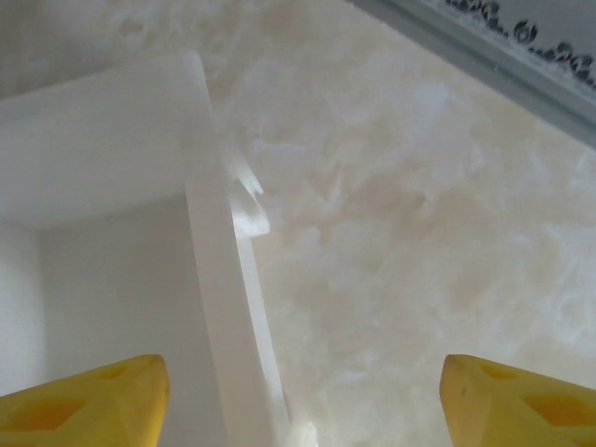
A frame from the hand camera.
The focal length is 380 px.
Input: So how far is the point at (187, 360) from the point at (286, 388) (centimeters)? Just the number.
Output: 4.5
Input: So how far is the point at (520, 299) from the point at (565, 60) (centimeters)? Just the number.
Output: 14.2
Input: So how far is the point at (581, 247) from the point at (141, 291) (centimeters)? Just the number.
Output: 19.3
Input: How far away from the viewer does the point at (374, 151) sit (centimeters)? Just the number.
Output: 17.7
Input: Is the point at (141, 291) nearer to the point the photo was taken from than the point at (565, 60)? (Y/N)
Output: Y
Input: What is the distance between the camera and the point at (286, 388) (centimeters)? Just the number.
Output: 15.7
